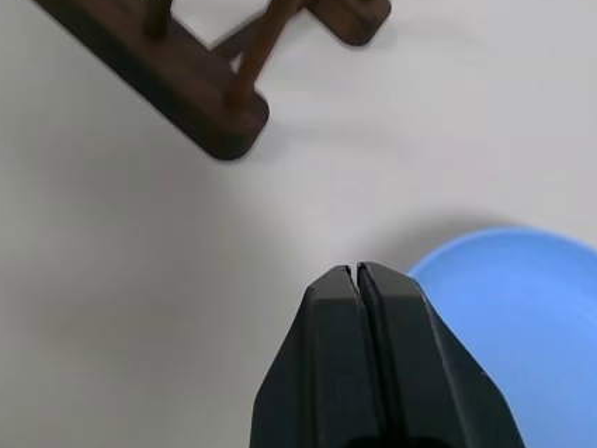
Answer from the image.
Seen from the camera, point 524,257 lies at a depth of 24 cm.
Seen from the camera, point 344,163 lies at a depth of 23 cm.
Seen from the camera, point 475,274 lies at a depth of 23 cm.
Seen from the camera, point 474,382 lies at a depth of 7 cm.
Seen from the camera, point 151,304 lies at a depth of 18 cm.
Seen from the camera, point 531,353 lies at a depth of 23 cm.
